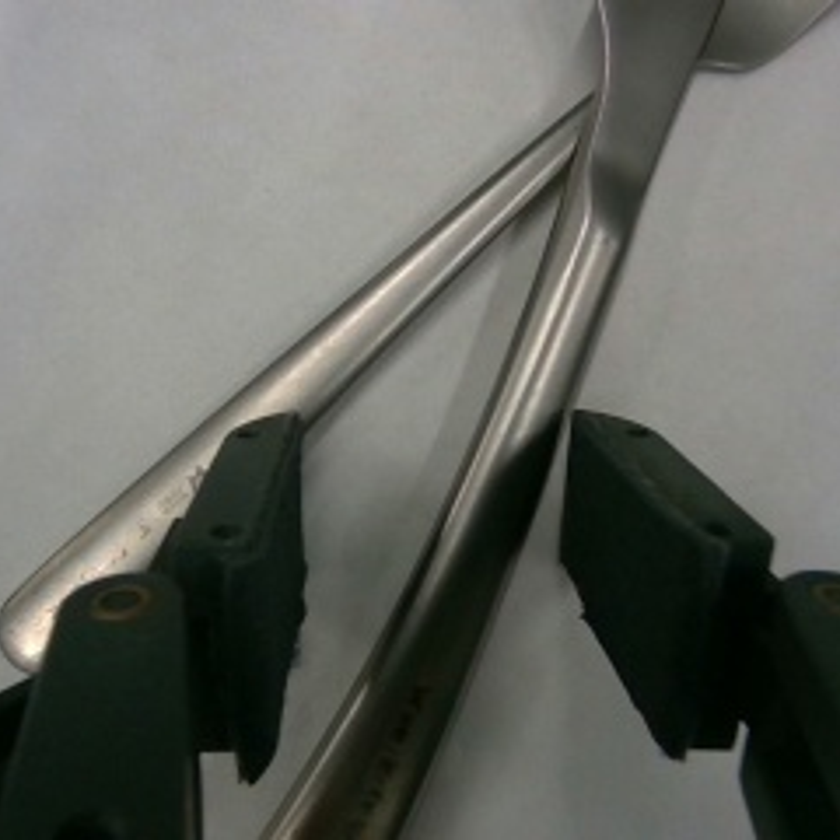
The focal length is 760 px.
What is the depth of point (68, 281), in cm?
11.2
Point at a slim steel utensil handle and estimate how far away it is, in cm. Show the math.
Position in the image: (316, 372)
Edges: (4, 646), (572, 142)
Apparent size = sqrt((572 - 4)^2 + (646 - 142)^2) = 759 px
Actual size: about 11.0 cm
Distance from the camera = focal length * actual size / apparent size = 760 * 11.0 / 759 = 11.0 cm
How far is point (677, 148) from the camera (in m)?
0.12
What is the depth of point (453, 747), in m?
0.11
